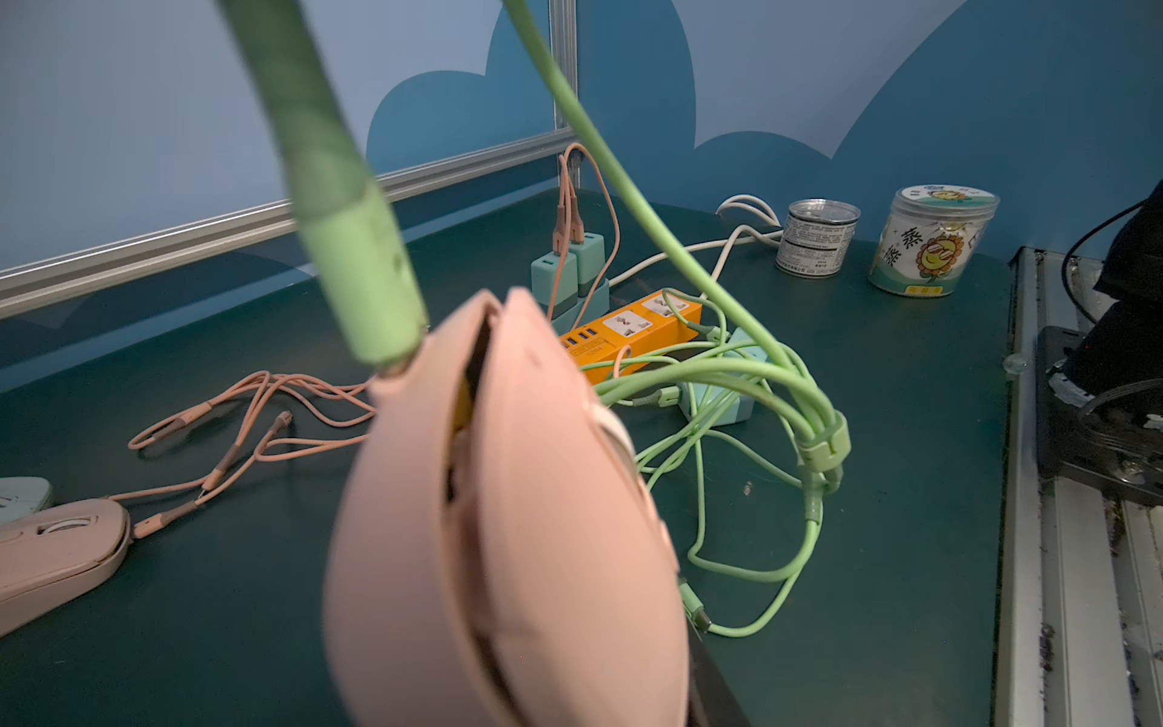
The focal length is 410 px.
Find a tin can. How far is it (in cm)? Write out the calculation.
Location: (821, 220)
Edges: (807, 276), (827, 199)
Apparent span = √((827 - 807)² + (276 - 199)²) = 80 px
Actual span ≈ 8.5 cm
Depth = focal length · actual span / apparent span = 410 · 8.5 / 80 = 43.6 cm
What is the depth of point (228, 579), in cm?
22.3
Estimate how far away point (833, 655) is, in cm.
18.9
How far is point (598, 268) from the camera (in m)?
0.373
